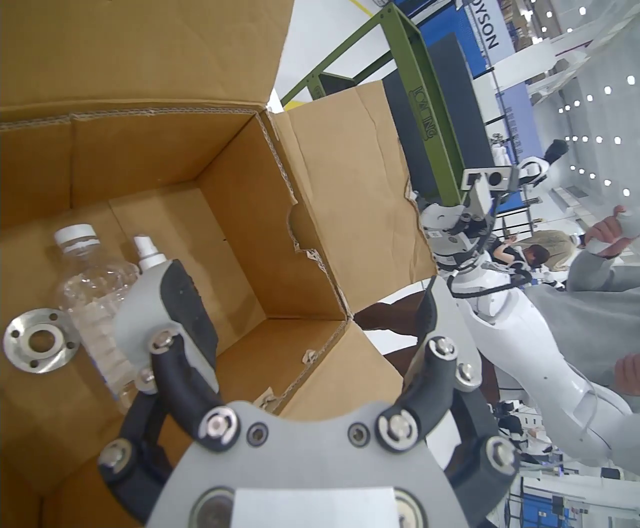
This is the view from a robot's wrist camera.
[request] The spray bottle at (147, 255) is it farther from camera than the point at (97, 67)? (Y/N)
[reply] Y
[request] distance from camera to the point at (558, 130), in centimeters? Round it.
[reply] 407
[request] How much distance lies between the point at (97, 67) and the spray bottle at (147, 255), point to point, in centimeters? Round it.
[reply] 17
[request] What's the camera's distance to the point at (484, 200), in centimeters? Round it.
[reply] 28
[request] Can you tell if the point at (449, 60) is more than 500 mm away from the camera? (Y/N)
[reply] Y
